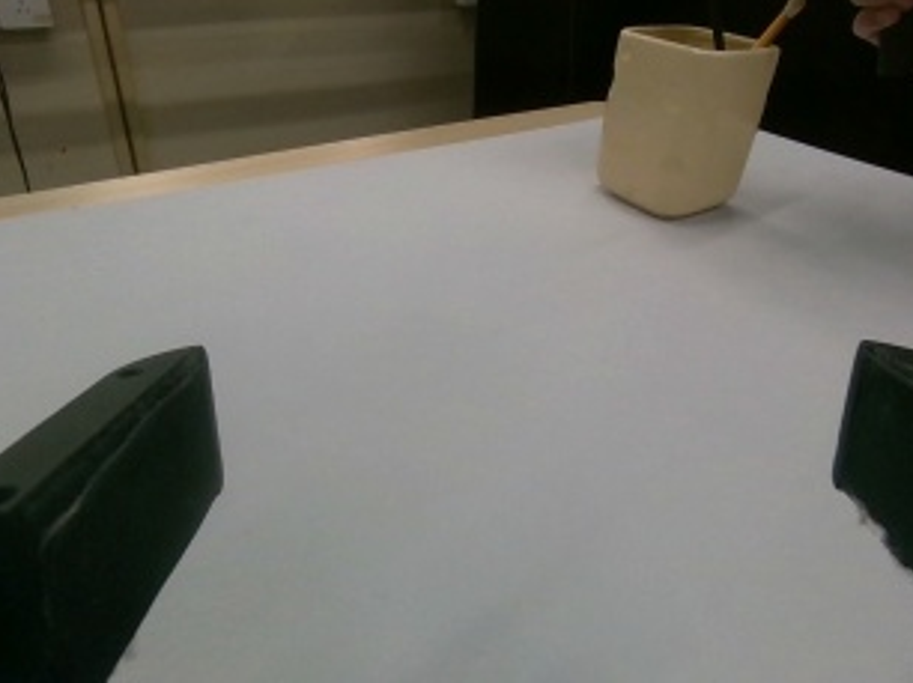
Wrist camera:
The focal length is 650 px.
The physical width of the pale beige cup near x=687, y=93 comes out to 10 centimeters.
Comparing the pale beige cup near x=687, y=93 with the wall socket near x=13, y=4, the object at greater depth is the wall socket.
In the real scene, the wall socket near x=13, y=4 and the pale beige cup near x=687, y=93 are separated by 128 centimeters, point to point.
